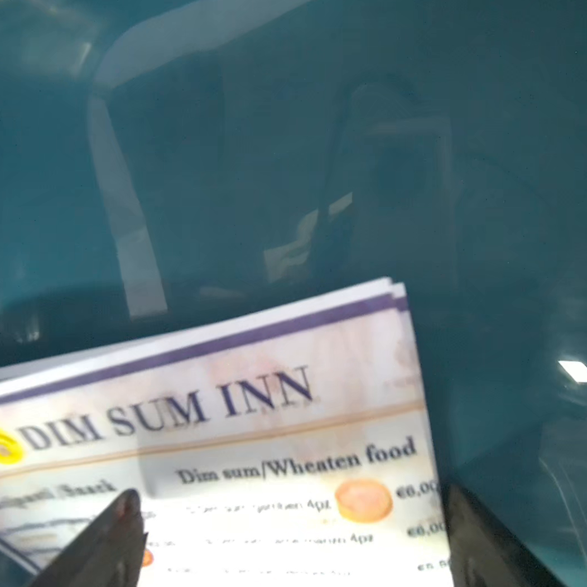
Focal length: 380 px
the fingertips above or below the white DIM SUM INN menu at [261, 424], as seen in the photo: below
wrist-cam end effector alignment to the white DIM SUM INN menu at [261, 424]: 0.3 inches to the left, 0.8 inches up
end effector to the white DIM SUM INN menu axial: 0.3 inches
